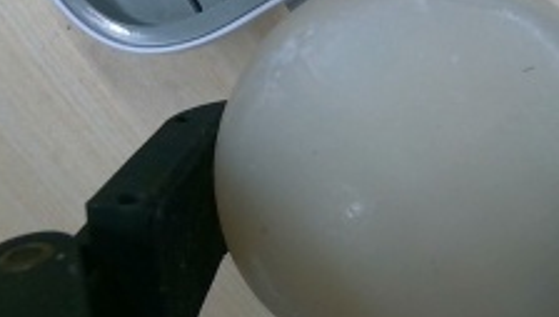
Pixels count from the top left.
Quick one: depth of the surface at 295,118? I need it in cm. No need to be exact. 8 cm
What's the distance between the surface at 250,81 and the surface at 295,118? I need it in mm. 9 mm
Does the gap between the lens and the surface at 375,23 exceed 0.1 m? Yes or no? no
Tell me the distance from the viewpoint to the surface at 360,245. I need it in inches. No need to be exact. 3 in
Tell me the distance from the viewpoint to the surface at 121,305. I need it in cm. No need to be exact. 8 cm
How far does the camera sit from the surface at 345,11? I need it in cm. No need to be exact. 7 cm
